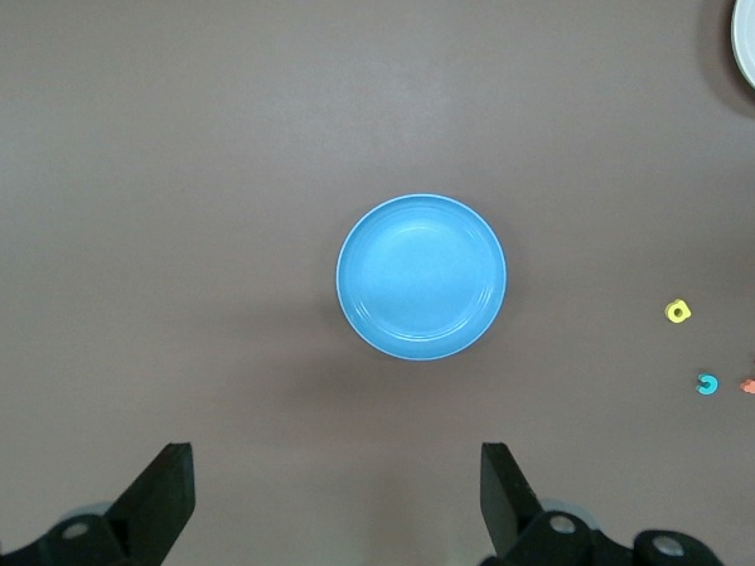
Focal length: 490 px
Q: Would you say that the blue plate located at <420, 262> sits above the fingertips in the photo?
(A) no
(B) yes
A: B
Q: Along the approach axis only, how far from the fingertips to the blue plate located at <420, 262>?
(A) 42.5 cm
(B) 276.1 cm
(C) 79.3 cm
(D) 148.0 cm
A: A
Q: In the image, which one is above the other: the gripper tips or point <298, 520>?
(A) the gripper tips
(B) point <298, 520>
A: A
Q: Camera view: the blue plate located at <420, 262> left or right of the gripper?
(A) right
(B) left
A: A
